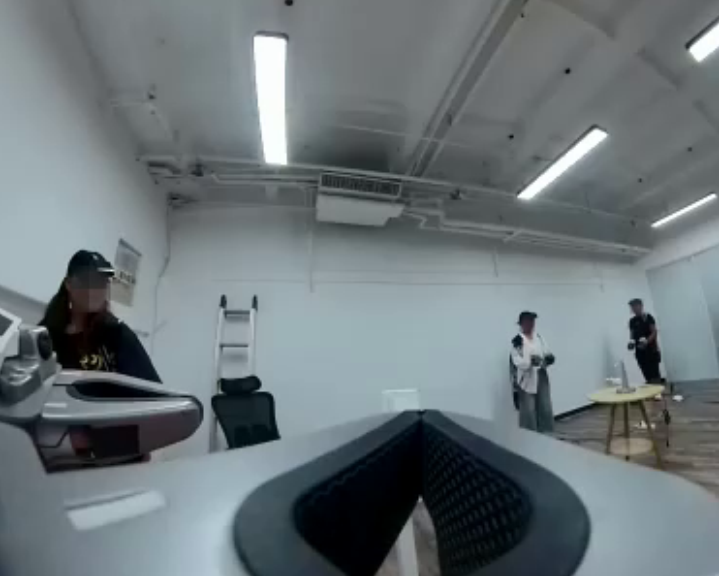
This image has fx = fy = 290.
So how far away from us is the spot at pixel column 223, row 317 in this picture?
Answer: 296 centimeters
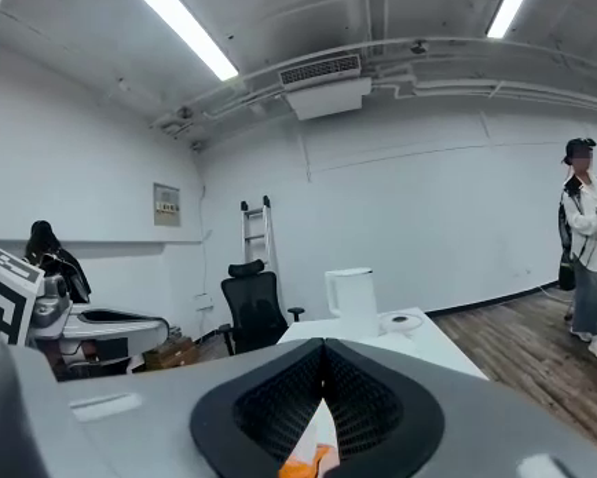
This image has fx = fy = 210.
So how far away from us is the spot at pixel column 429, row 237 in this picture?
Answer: 203 centimeters
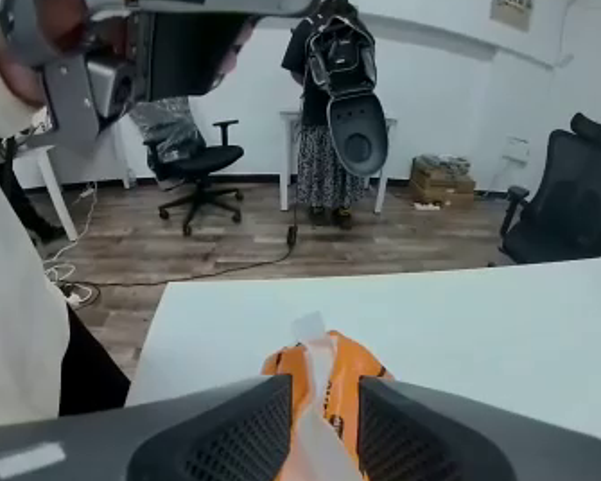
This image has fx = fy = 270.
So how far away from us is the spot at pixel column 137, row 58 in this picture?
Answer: 14 centimeters
